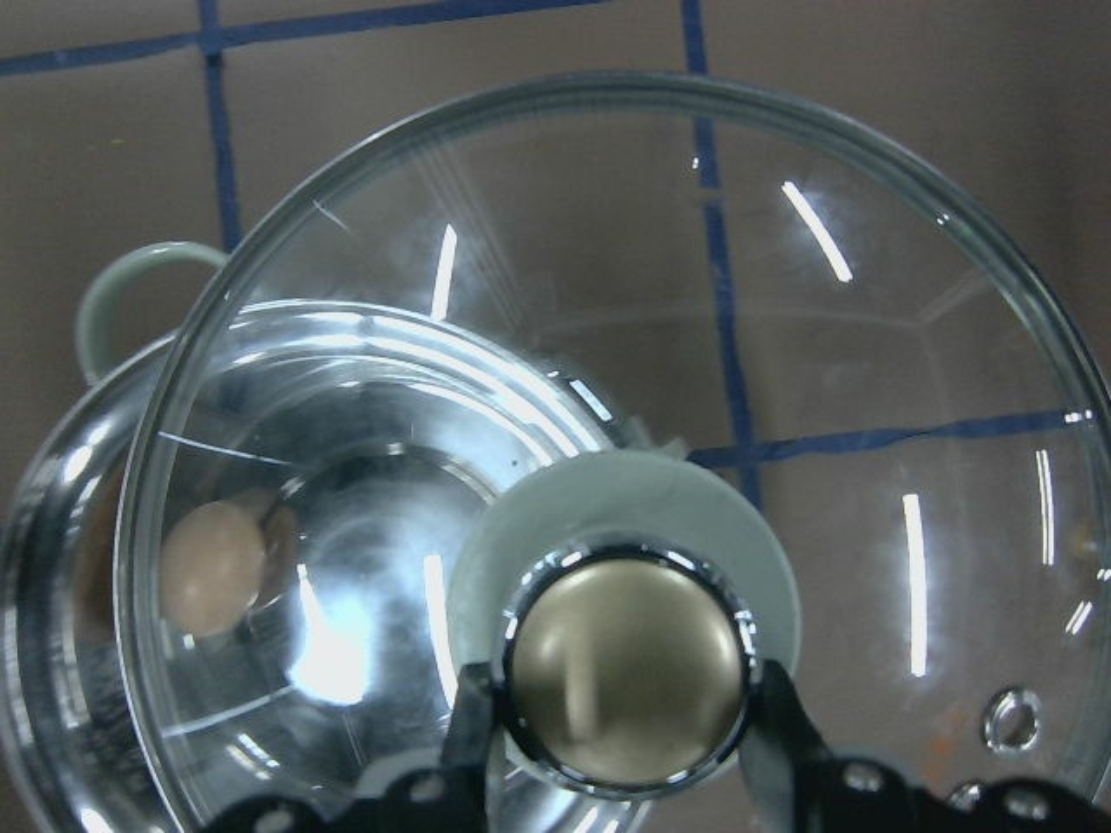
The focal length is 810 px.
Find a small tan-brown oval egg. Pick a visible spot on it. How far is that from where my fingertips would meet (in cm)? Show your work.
Where the fingertips would meet: pixel (618, 707), depth ≈ 16.0 cm
Small tan-brown oval egg: pixel (214, 550), depth ≈ 21.7 cm
Ahead = object depth - fingertip depth = 21.7 - 16.0 = 5.7 cm
Right of the fingertips ≈ -10.4 cm
Down from the fingertips ≈ -2.2 cm
Total distance = √(ahead² + right² + down²) = √(5.7² + (-10.4)² + (-2.2)²) = 12.1 cm
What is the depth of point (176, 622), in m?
0.207
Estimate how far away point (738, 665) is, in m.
0.135
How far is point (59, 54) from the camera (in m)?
0.408
